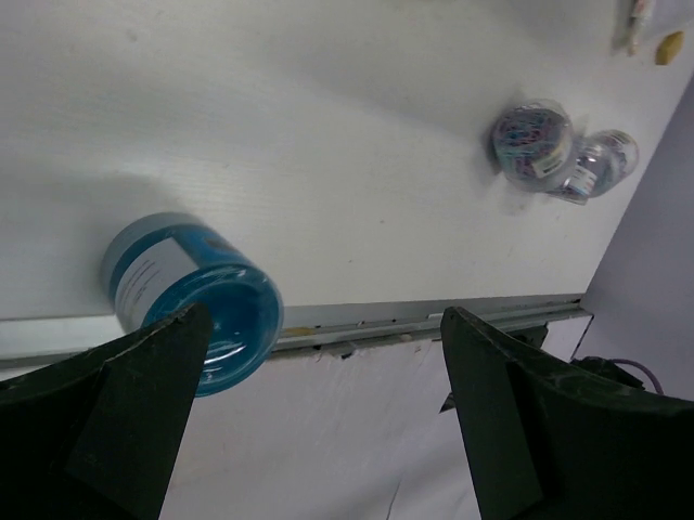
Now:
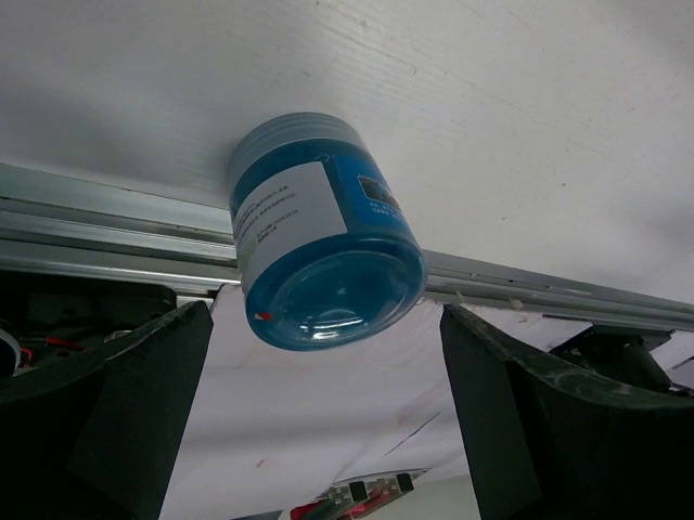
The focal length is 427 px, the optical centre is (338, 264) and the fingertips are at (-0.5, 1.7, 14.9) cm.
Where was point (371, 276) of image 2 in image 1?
[236, 306]
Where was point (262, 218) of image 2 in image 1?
[135, 287]
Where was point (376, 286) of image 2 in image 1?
[244, 315]
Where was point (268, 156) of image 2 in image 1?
[129, 248]
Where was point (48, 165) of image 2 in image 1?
out of view
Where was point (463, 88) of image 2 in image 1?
[268, 168]
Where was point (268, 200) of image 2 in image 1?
[136, 275]
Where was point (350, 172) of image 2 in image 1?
[195, 237]
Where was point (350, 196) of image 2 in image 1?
[197, 249]
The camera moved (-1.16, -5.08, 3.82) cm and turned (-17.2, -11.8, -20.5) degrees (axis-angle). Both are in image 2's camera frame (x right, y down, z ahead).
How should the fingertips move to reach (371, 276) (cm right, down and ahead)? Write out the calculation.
Same point in image 1: (236, 306)
Lens distortion: small
Without the rotation = (236, 306) rotated by (17.2, 11.8, 20.5) degrees = (338, 156)
Shift in y = 156 - 276 = -120 px
Pixels from centre = 156 - 264 = -108 px
Depth = (focal length · move down - pixels from centre · move ahead) / shift = (427 · (-5.08) - (-108) · 3.82) / (-120) = (-2169.16 - (-412.56)) / (-120) = -1756.6 / (-120) = 14.6 cm
Right of the camera = (x - centre x) · depth / focal length = (371 - 338) · 14.6 / 427 = 1.1 cm
Down from the camera = (y - centre y) · depth / focal length = (276 - 264) · 14.6 / 427 = 0.4 cm
Offset = (right, down, depth) - fingertips = (1.1, 0.4, 14.6) - (-0.5, 1.7, 14.9) = (1.6, -1.3, -0.3) cm
If I closed now, would that point be between the fingertips? maybe
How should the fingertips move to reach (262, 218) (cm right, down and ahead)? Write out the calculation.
Same point in image 1: (135, 287)
Lens distortion: small
Without the rotation = (135, 287) rotated by (17.2, 11.8, 20.5) degrees = (253, 105)
Shift in y = 105 - 218 = -113 px
Pixels from centre = 105 - 264 = -159 px
Depth = (focal length · move down - pixels from centre · move ahead) / shift = (427 · (-5.08) - (-159) · 3.82) / (-113) = (-2169.16 - (-607.38)) / (-113) = -1561.78 / (-113) = 13.8 cm
Right of the camera = (x - centre x) · depth / focal length = (262 - 338) · 13.8 / 427 = -2.5 cm
Down from the camera = (y - centre y) · depth / focal length = (218 - 264) · 13.8 / 427 = -1.5 cm
Offset = (right, down, depth) - fingertips = (-2.5, -1.5, 13.8) - (-0.5, 1.7, 14.9) = (-2.0, -3.2, -1.1) cm
If I closed now, would that point be between the fingertips? no
